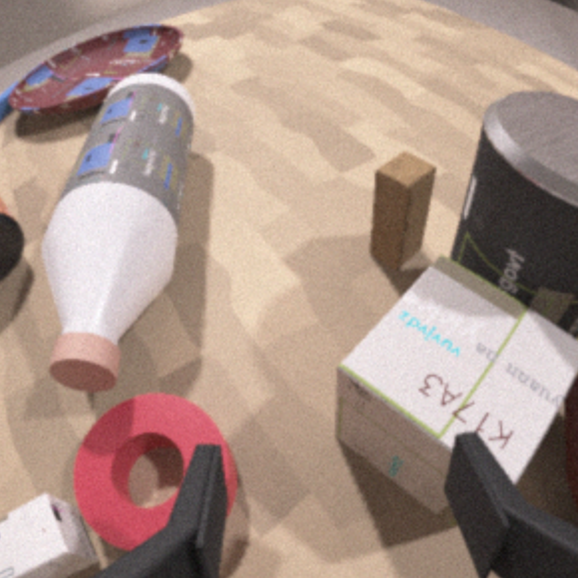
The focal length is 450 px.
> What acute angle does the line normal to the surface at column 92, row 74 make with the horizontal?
88°
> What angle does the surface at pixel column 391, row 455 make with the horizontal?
90°
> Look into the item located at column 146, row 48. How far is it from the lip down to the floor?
1.0in
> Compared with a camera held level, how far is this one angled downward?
51°
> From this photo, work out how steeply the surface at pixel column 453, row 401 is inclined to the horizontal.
0°
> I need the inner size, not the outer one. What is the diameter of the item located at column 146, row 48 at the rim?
7.7in
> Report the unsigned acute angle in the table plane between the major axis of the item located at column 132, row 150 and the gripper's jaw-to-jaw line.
88°
